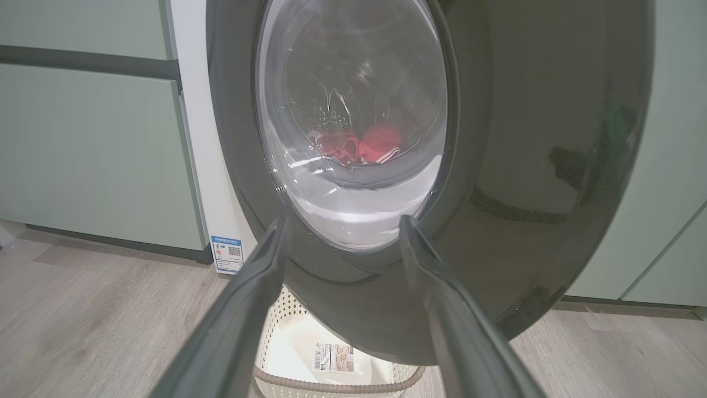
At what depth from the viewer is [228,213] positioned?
1.917ft

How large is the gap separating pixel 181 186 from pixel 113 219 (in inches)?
9.03

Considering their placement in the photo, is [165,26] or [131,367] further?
[131,367]

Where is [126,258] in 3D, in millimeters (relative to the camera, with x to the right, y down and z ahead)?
(-636, 135, 738)

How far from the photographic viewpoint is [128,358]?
52.6 centimetres

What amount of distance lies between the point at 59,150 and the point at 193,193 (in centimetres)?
29.0

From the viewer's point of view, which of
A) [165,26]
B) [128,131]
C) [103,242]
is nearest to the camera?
[165,26]

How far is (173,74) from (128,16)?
3.90 inches

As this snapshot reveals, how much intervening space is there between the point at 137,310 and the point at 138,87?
0.495 m

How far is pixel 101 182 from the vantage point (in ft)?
1.874

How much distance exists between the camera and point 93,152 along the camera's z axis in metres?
0.534

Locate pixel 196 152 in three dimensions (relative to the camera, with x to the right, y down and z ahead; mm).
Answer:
(-300, -111, 512)

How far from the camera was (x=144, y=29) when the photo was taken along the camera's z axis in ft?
1.347

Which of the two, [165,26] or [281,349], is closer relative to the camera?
[165,26]

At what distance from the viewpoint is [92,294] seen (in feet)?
2.074

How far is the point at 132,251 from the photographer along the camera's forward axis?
2.500 feet

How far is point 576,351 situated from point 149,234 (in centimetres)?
111.6

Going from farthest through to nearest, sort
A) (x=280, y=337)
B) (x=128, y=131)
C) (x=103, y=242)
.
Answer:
(x=103, y=242)
(x=280, y=337)
(x=128, y=131)

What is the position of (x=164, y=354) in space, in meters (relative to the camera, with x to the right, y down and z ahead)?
(-0.391, 0.297, 0.543)

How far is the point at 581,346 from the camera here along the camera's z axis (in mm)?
686

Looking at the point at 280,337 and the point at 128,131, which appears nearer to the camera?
the point at 128,131

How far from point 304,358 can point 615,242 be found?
2.467ft

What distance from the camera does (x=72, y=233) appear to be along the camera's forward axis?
670 mm
